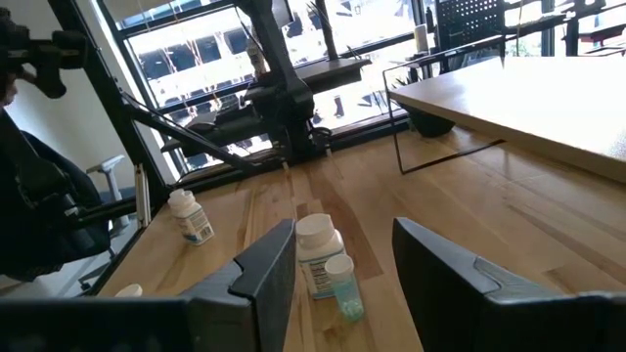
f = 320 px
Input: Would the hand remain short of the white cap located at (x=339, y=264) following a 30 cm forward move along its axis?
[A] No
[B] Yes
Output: [A]
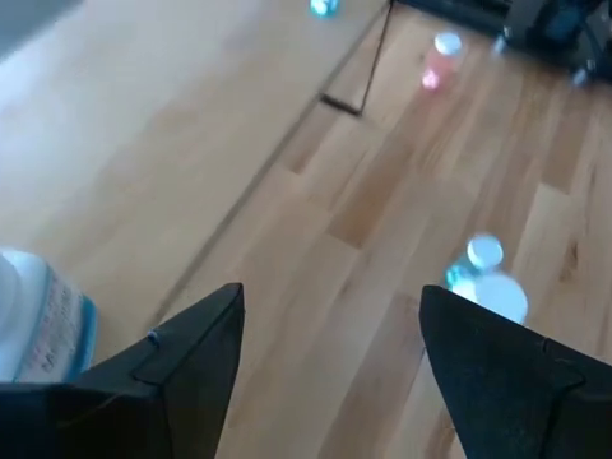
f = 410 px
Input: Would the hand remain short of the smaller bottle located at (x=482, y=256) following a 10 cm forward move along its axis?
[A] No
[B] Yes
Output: [B]
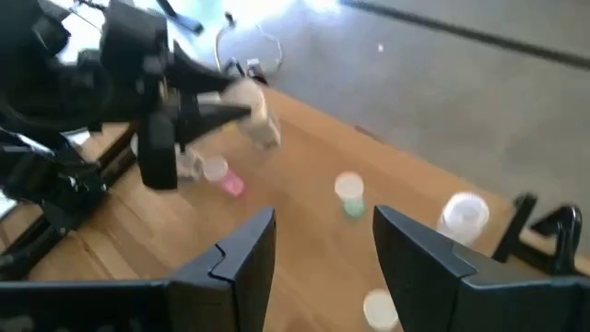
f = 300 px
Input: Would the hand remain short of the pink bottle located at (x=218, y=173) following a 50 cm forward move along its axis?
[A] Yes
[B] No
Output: [B]
